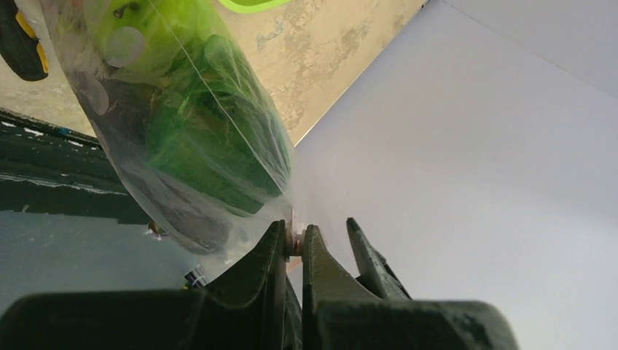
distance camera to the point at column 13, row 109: 314 mm
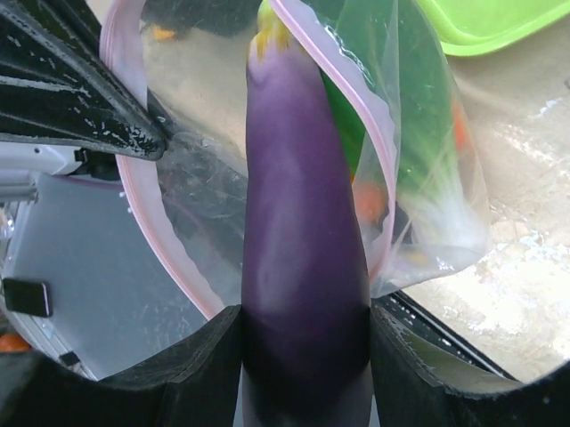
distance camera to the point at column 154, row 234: 180 mm
